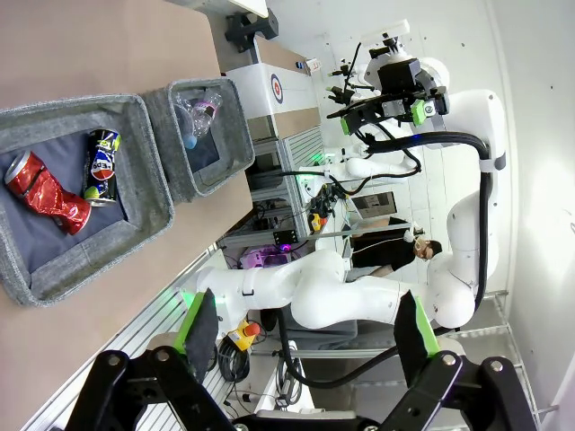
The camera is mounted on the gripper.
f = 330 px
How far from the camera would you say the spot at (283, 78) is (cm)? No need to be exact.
about 190 cm

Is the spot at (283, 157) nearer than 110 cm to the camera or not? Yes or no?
no

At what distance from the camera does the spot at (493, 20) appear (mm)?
about 2620 mm

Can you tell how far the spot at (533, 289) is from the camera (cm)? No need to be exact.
about 278 cm

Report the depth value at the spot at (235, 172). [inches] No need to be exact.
about 29 in

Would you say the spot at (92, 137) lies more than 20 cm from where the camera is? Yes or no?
yes

